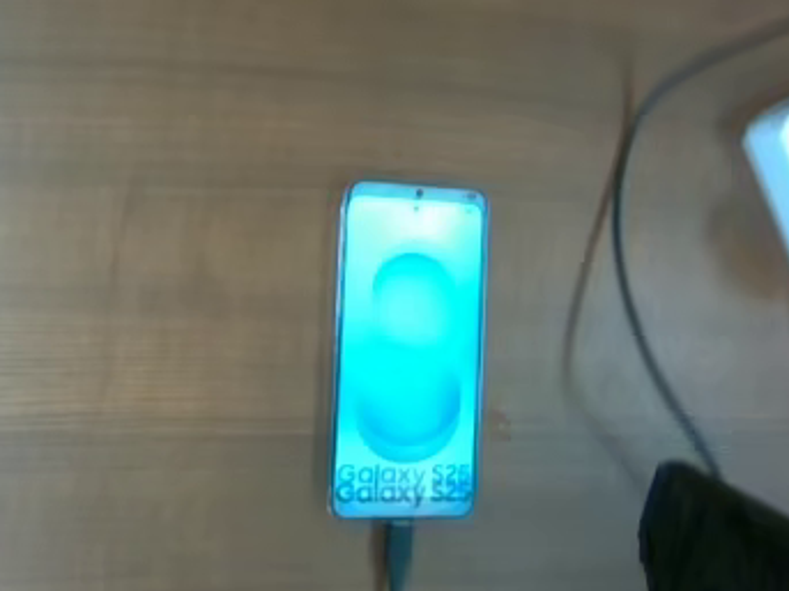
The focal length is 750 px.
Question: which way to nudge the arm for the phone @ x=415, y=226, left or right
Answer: Looks like right.

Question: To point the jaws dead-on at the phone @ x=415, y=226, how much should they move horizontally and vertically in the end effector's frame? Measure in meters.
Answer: You'd move 0.057 m to the right and 0.075 m down.

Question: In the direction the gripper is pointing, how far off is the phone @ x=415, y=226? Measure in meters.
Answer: Roughly 0.240 m ahead of the tips.

